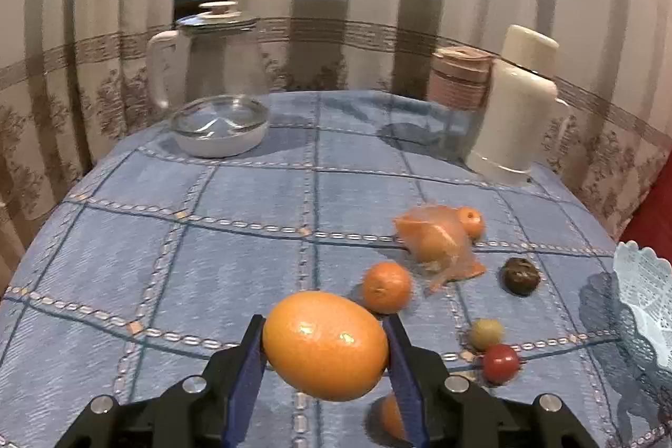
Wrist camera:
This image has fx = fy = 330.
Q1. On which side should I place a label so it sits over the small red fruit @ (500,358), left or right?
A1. Right

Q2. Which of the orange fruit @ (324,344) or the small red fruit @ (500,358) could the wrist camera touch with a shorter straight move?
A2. The orange fruit

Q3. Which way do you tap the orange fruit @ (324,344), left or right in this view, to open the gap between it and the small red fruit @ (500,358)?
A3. Left

